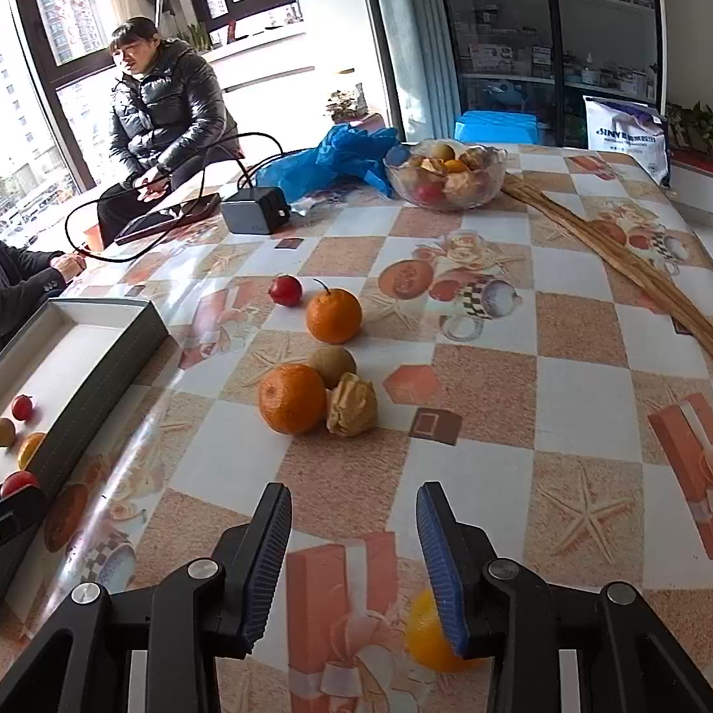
depth from camera for the red fruit at pixel (285, 289)
Answer in centimetres. Round it.
Roughly 28 cm
Could you check which is nearer to the camera, the kiwi at pixel (333, 362) or the blue plastic bag at pixel (342, 148)?
The kiwi
Camera distance of the black charger at pixel (254, 207), in centimetres? Round it.
Roughly 36 cm
Would you say the long wooden strip at pixel (673, 311) or the small yellow-orange fruit at pixel (429, 635) is farther from the camera?
The long wooden strip
